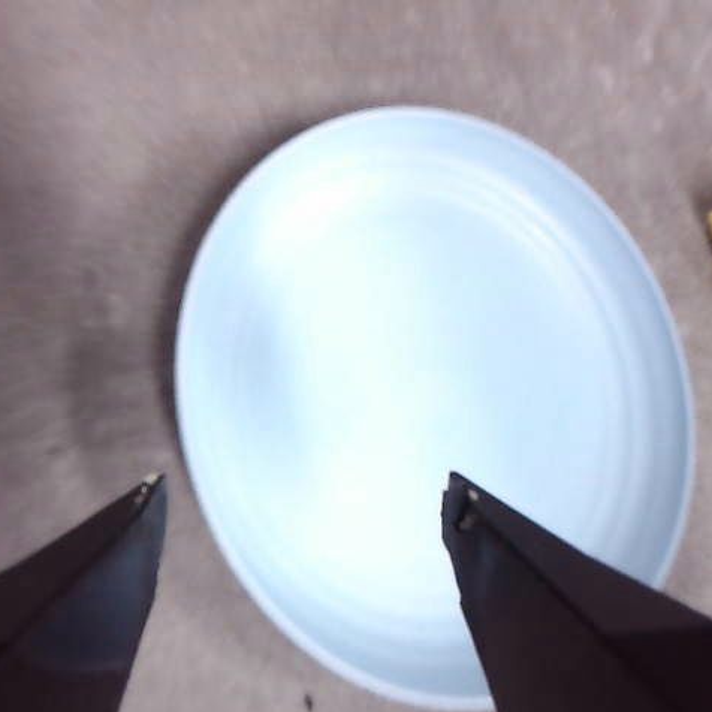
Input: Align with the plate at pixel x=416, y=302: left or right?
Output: Should be right.
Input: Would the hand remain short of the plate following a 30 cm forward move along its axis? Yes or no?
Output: no
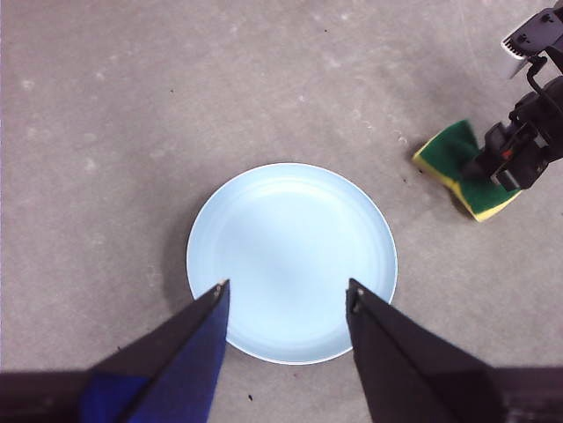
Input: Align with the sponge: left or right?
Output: Should be right.
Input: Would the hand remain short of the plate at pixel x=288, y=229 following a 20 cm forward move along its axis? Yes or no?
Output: yes
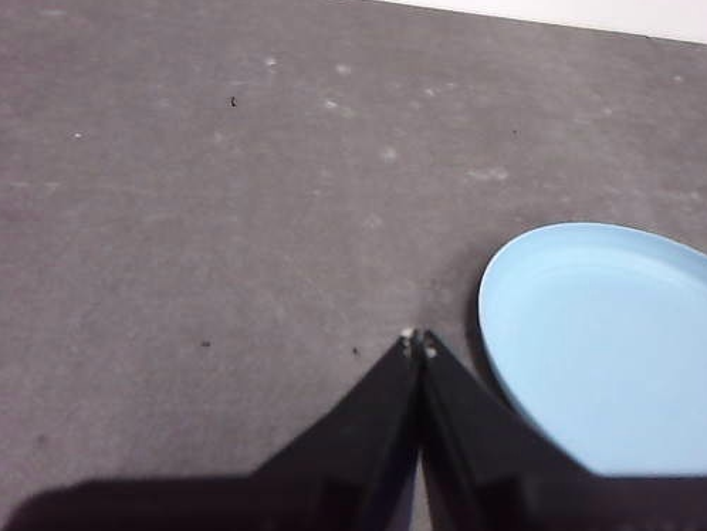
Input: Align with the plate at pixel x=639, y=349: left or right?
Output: Should be right.
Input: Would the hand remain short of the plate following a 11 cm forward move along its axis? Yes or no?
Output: yes
